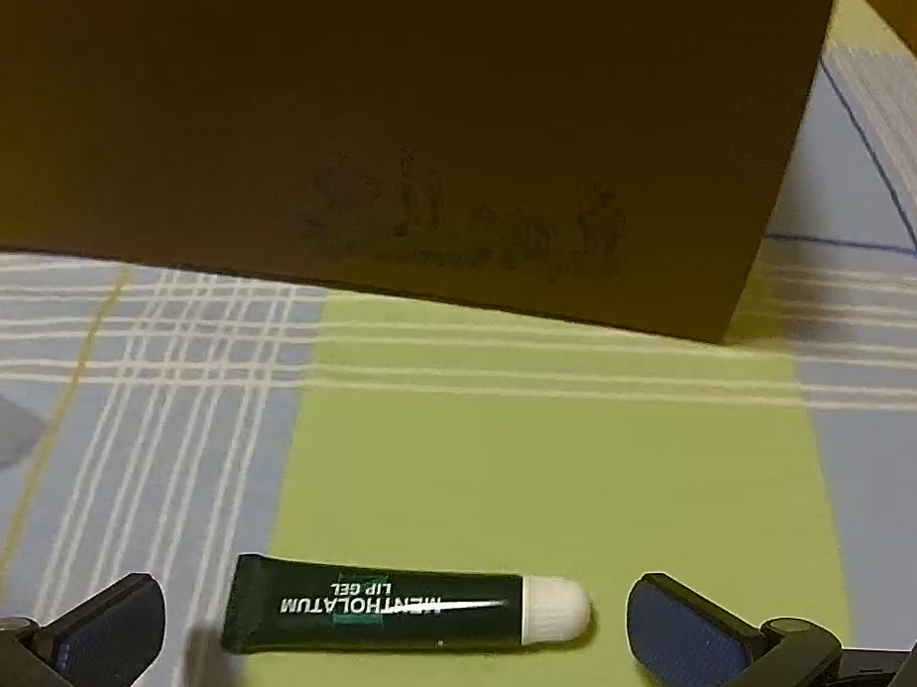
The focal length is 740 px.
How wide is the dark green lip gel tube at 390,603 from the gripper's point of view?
About 1.8 cm.
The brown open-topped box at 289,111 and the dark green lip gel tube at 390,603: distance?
About 12.3 cm.
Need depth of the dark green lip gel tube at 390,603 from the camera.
About 15.7 cm.
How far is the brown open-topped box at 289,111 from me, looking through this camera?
About 18.0 cm.
